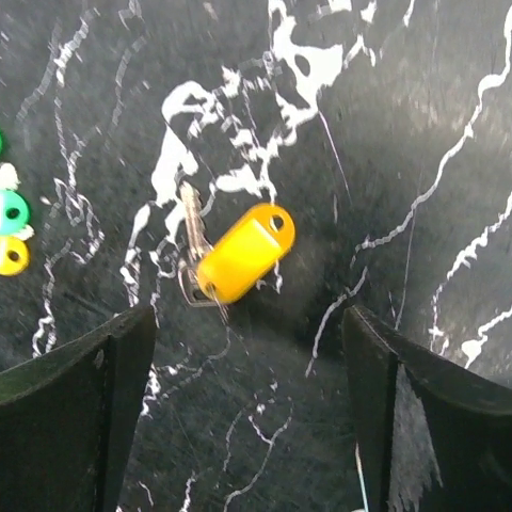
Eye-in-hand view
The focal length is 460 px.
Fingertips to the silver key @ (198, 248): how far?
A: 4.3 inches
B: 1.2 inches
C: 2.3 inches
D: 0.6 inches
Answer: C
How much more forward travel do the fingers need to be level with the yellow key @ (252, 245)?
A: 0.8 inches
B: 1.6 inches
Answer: B
